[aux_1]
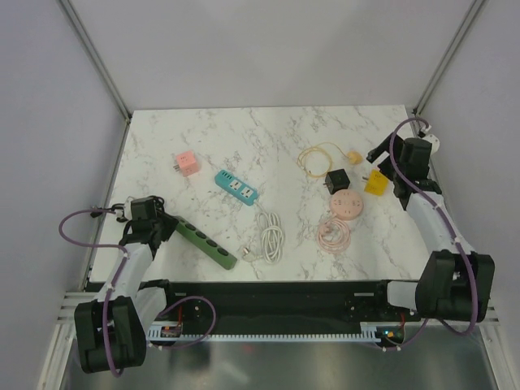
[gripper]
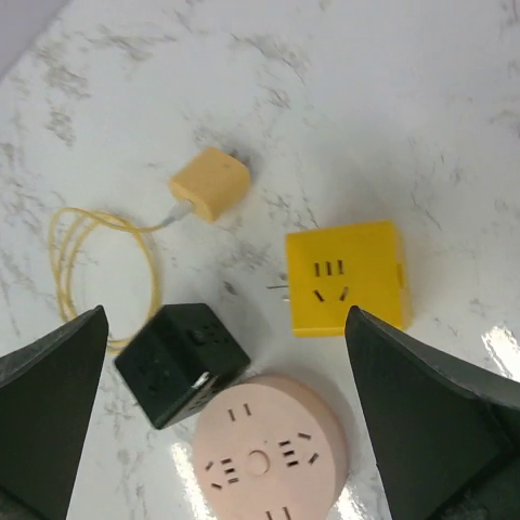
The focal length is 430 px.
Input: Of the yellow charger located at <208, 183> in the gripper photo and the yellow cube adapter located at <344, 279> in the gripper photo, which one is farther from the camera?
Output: The yellow charger
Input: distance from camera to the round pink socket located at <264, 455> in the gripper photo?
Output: 10.6 inches
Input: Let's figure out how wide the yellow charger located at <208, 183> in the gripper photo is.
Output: 1.9 inches
